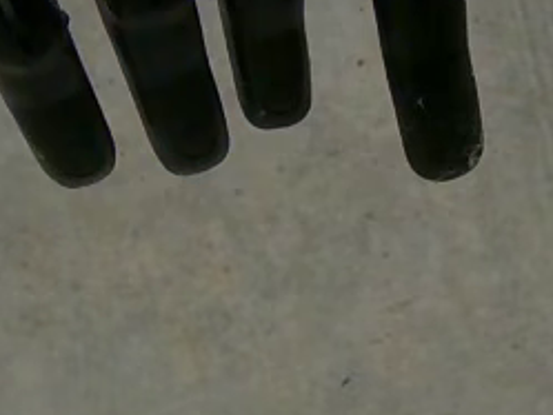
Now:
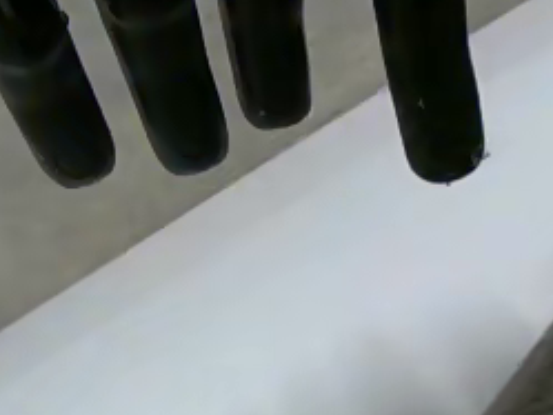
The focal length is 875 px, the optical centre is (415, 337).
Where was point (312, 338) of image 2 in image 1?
out of view
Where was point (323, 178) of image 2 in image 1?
out of view
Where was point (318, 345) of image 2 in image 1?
out of view
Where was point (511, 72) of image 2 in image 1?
out of view
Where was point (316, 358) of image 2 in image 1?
out of view
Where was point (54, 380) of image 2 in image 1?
out of view
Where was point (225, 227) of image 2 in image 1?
out of view
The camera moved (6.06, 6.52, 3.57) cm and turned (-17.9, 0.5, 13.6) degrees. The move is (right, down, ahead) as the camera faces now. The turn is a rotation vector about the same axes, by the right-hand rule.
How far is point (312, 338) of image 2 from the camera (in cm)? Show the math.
Same point in image 1: out of view, so can't triangulate
Depth by eye ≈ 33.8 cm
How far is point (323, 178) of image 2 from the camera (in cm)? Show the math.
Same point in image 1: out of view, so can't triangulate
Depth by eye ≈ 51.5 cm
